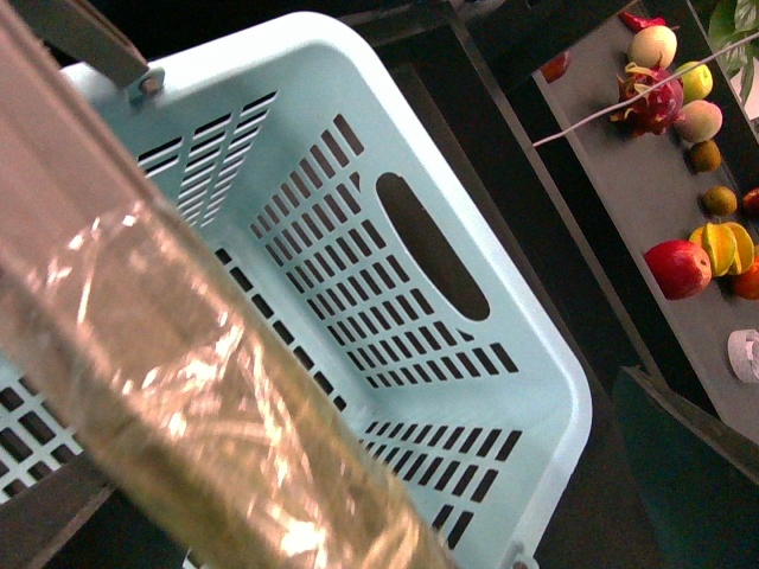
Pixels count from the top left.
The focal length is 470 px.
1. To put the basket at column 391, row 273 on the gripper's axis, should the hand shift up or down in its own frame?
down
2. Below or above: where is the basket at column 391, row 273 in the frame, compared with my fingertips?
above
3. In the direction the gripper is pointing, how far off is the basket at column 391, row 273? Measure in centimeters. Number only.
20.3
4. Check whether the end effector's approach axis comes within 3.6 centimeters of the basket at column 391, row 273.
no
